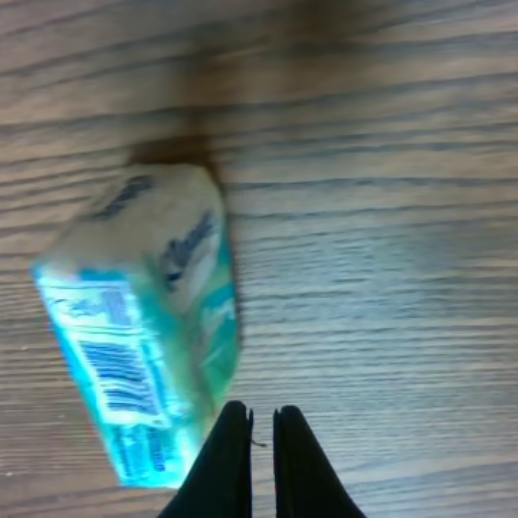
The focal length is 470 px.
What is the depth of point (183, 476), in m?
0.120
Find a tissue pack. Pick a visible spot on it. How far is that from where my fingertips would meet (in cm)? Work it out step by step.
Where the fingertips would meet: at (275, 427), depth ≈ 9.5 cm
Tissue pack: at (144, 361), depth ≈ 9.8 cm
Ahead = object depth − fingertip depth = 9.8 − 9.5 = 0.3 cm
Right of the fingertips ≈ -2.8 cm
Down from the fingertips ≈ -1.3 cm
Straight-line distance = √(ahead² + right² + down²) = √(0.3² + (-2.8)² + (-1.3)²) = 3.1 cm
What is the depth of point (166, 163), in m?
0.130
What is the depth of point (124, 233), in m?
0.093
